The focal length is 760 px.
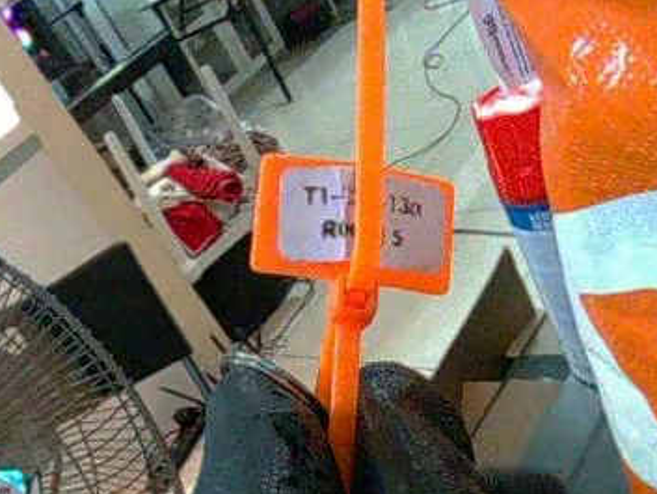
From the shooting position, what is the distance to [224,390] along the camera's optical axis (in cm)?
9.5

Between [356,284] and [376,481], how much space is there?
2.9 cm

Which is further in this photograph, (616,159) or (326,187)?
(616,159)

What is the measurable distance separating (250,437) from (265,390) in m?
0.012

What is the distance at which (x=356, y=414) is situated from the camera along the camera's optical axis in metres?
0.086

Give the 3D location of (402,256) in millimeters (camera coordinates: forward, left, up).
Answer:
(100, -9, -1)

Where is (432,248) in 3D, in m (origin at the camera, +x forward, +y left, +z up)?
(0.104, -0.014, 0.000)

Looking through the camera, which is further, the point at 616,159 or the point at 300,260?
the point at 616,159

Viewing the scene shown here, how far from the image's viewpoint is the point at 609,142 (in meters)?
0.217

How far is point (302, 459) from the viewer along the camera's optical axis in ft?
0.232

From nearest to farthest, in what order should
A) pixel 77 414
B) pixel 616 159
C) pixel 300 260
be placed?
1. pixel 300 260
2. pixel 616 159
3. pixel 77 414

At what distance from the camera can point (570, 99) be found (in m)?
0.224

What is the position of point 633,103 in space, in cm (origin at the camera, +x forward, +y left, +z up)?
(20.3, -7.7, 3.6)

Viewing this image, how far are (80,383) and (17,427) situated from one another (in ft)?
0.163

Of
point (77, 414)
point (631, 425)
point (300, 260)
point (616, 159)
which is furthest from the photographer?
point (77, 414)

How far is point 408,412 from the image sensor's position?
84 millimetres

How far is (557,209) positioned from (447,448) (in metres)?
0.191

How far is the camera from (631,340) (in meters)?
0.251

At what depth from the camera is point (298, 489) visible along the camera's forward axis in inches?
2.62

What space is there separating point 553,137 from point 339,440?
18.2cm

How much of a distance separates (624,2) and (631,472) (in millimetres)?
191

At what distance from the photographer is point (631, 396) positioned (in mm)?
268
